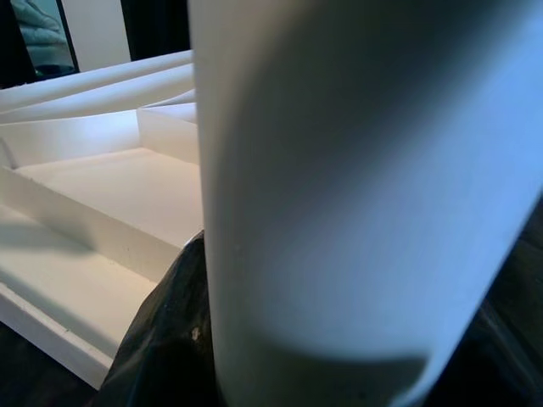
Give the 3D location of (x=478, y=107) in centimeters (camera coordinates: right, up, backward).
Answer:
(3.0, 1.3, -5.0)

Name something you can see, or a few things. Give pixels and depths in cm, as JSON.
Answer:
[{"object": "leg", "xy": [356, 170], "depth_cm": 5.3}]

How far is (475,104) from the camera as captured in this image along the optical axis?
50 mm

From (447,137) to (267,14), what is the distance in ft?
0.108

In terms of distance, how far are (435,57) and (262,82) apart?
0.025 m

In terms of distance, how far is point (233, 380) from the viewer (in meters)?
0.062

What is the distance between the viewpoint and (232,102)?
59 millimetres

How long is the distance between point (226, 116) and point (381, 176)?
29 millimetres

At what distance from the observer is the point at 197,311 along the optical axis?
0.202 feet

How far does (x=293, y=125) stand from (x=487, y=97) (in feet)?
0.093

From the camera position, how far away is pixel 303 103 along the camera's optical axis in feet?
0.171

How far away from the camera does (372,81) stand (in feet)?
0.160

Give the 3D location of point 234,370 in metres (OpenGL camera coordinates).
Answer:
(-0.007, -0.031, -0.061)

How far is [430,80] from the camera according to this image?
48mm

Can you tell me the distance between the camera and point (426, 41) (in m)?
0.047
